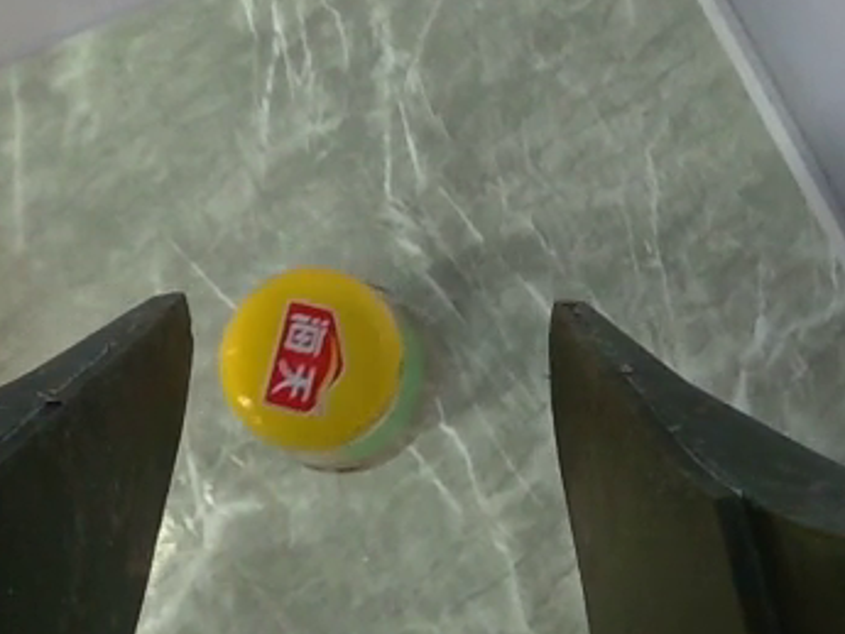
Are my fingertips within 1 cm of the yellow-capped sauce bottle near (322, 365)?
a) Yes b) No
b)
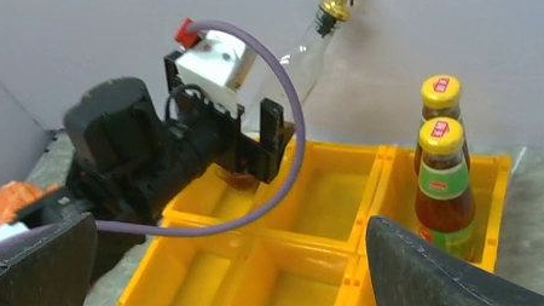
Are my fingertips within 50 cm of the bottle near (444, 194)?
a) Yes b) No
a)
